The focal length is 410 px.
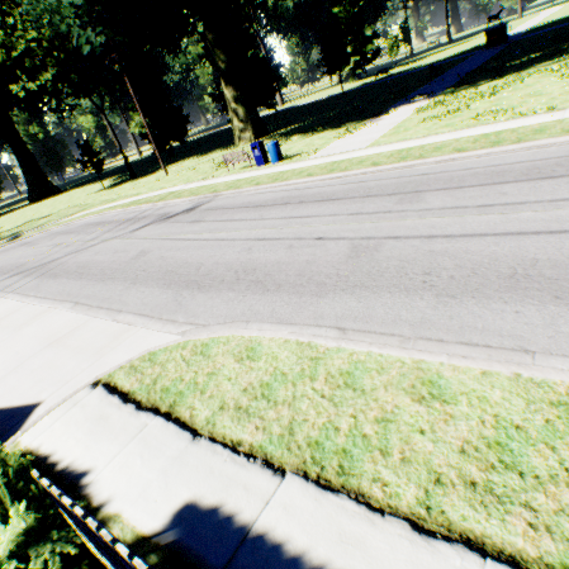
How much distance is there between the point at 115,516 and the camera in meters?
4.19

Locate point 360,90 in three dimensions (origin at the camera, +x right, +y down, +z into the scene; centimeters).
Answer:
(854, -2234, 4682)

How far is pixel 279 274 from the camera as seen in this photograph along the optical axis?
338 inches

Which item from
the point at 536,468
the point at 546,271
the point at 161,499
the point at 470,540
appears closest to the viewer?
the point at 470,540

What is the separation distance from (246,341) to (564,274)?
181 inches

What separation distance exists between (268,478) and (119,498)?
1.71 m

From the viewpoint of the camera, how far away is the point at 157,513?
13.4 ft

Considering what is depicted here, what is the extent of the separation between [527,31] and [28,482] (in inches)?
2358

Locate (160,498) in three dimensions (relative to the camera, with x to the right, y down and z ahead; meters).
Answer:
(-1.33, 2.26, 4.25)

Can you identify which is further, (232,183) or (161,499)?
(232,183)

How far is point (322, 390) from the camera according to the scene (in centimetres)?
500

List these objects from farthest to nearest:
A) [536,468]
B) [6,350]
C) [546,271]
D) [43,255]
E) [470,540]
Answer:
[43,255]
[6,350]
[546,271]
[536,468]
[470,540]

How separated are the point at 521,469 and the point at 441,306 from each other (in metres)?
2.79

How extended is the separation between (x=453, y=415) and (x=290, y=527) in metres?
1.90

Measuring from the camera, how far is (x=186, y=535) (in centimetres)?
381

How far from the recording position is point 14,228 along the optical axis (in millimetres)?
32563

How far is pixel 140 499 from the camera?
431 cm

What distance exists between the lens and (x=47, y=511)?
4083 millimetres

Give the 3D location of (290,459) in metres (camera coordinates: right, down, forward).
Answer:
(0.05, 1.80, 4.24)

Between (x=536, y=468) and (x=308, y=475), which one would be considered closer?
(x=536, y=468)

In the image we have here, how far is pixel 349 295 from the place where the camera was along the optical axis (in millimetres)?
7028

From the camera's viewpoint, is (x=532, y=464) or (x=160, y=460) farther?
(x=160, y=460)

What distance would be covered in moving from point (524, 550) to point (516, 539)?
8 cm
